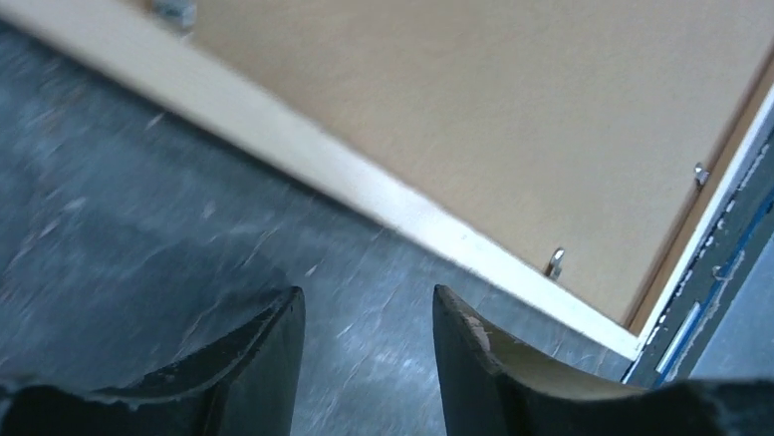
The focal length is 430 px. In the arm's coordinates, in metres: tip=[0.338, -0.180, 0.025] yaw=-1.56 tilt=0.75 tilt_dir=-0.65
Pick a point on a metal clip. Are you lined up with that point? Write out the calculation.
Metal clip: pixel (554, 266)
Where the gripper would land, going straight down: (344, 278)
Error right in the picture ≈ 0.116 m
Error up in the picture ≈ -0.017 m (as if seen from straight overhead; perspective puts the point's pixel above the landing spot)
Picture right, in the arm's axes = (cos(yaw), sin(yaw)) = (cos(-1.56), sin(-1.56)) = (0.011, -1.000)
Picture up, in the arm's axes = (-sin(yaw), cos(yaw)) = (1.000, 0.011)
Move = error right * picture right + error up * picture up = 0.116 * (0.011, -1.000) + (-0.017) * (1.000, 0.011) = (-0.016, -0.116) m
Goal = tip + move = (0.338, -0.180) + (-0.016, -0.116) = (0.322, -0.296) m
Distance to move = sqrt((-0.016)^2 + (-0.116)^2) = 0.117 m
Lined up (within 0.02 m)? 0.117 >= 0.02, so no
